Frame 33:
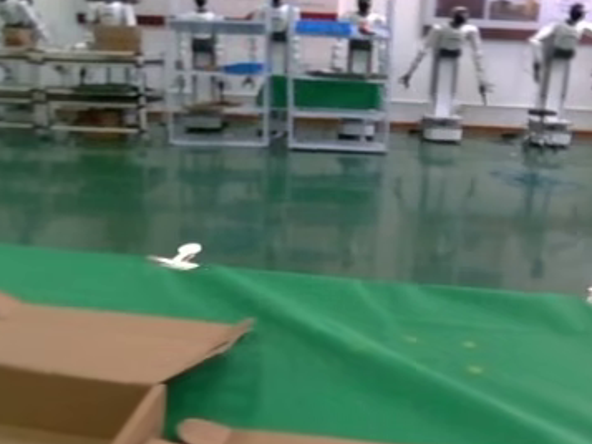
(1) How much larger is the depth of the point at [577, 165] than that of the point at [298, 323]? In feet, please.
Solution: Roughly 15.4 feet
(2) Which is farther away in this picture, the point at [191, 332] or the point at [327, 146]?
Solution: The point at [327, 146]
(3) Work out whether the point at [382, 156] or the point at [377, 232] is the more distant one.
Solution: The point at [382, 156]
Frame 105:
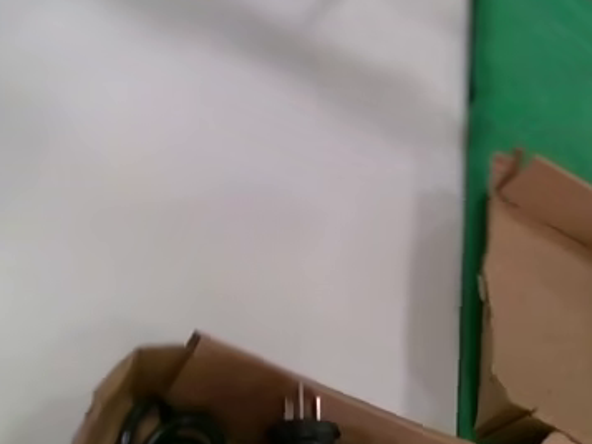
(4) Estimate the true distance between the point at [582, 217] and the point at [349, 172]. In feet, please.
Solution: Roughly 0.7 feet
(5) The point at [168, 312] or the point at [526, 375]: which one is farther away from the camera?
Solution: The point at [526, 375]
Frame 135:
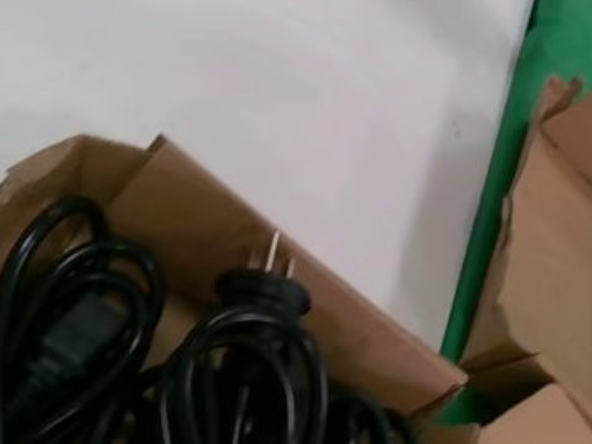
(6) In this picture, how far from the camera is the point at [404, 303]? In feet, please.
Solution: Roughly 1.2 feet
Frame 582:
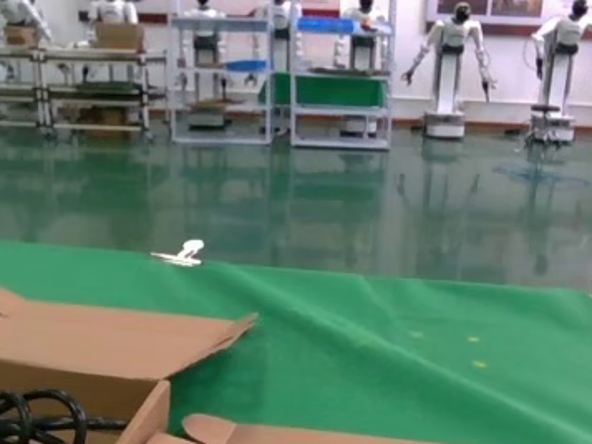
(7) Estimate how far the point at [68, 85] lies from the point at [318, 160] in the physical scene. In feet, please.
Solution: Roughly 8.0 feet
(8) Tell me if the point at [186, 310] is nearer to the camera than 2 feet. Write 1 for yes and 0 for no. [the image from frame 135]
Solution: 1
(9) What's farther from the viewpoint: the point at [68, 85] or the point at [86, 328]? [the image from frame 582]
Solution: The point at [68, 85]
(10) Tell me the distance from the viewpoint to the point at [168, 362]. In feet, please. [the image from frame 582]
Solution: Roughly 1.7 feet
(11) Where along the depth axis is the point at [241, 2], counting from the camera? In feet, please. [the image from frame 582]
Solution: Roughly 20.4 feet
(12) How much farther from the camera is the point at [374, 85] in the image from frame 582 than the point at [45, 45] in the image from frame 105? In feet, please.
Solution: 16.9 feet
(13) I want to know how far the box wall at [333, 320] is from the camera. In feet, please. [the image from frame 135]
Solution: Roughly 0.9 feet
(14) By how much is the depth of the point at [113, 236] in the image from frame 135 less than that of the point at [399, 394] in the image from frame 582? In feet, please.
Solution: 1.0 feet
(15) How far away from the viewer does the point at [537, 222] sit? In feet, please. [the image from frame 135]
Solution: Roughly 1.5 feet
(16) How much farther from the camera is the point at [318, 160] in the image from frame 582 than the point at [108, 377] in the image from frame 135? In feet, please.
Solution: 16.8 feet
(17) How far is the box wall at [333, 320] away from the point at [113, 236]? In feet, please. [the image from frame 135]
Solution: Roughly 0.3 feet
